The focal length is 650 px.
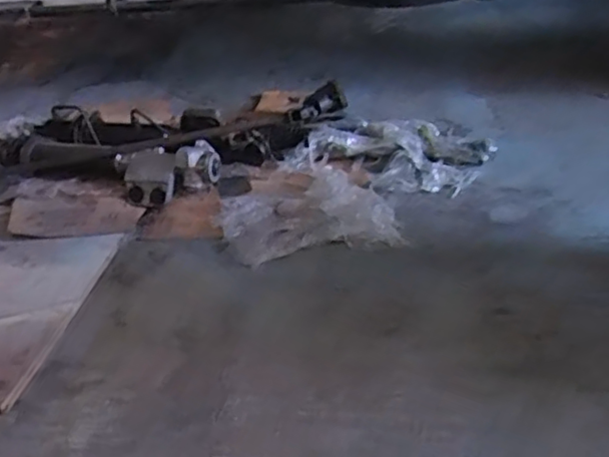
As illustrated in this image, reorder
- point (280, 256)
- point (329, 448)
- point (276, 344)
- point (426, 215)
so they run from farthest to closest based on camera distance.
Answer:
point (426, 215) > point (280, 256) > point (276, 344) > point (329, 448)

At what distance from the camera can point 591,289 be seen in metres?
1.26

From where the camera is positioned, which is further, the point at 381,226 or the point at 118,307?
the point at 381,226

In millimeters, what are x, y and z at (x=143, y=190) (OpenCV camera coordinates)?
(-376, -88, 1502)

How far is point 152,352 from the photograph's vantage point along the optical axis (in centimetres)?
117.4

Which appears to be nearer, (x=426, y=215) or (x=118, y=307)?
(x=118, y=307)

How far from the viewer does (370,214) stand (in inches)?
55.59

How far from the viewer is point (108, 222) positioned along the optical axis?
1.43 meters

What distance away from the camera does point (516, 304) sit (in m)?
1.24

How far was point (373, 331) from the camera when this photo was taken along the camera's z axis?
118.6 cm

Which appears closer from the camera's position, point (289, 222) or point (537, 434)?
point (537, 434)

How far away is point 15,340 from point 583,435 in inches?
39.73

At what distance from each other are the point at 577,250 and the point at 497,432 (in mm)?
527

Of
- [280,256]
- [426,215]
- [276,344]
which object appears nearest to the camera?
[276,344]

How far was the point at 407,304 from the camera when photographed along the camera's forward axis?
1.25 metres

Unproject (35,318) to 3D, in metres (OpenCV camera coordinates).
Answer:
(-0.525, 0.175, 1.249)

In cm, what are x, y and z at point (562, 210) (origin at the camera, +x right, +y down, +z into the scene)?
(57.5, -3.9, 145.4)

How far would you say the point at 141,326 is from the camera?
4.026ft

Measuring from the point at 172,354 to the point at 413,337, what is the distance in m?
0.44

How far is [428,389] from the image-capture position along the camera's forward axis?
1.08 m

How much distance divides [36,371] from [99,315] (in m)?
0.15

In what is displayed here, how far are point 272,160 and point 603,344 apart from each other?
2.702ft

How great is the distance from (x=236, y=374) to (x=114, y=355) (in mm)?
237
